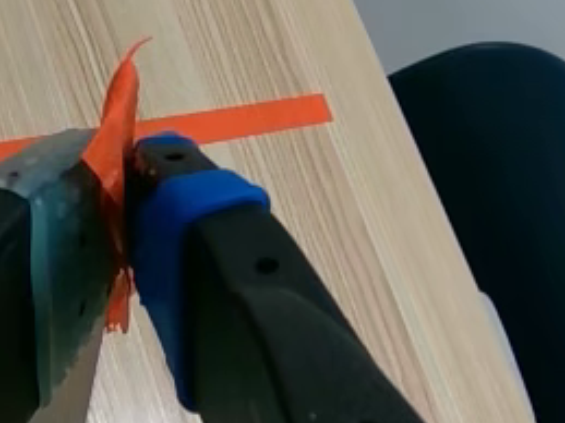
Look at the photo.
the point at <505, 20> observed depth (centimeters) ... 121
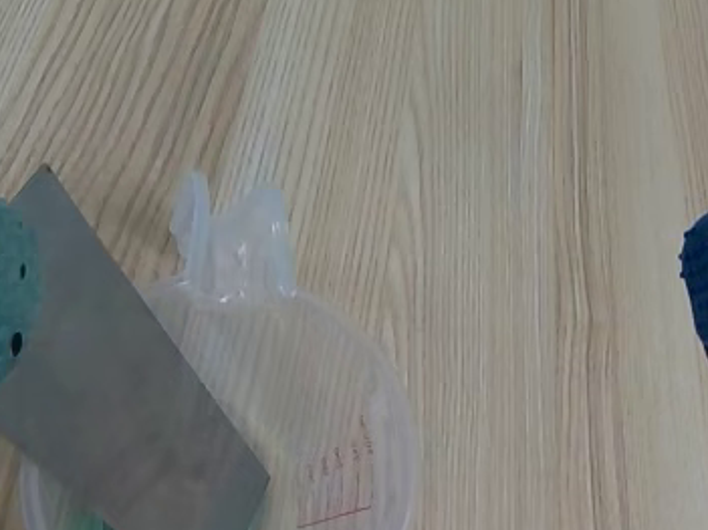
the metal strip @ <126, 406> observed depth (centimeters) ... 19
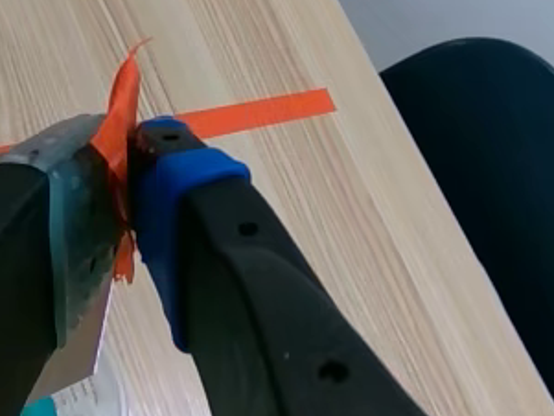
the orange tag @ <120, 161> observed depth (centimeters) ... 12
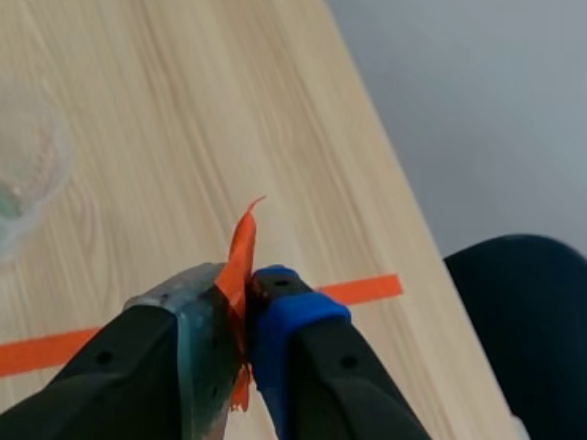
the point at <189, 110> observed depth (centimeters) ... 53
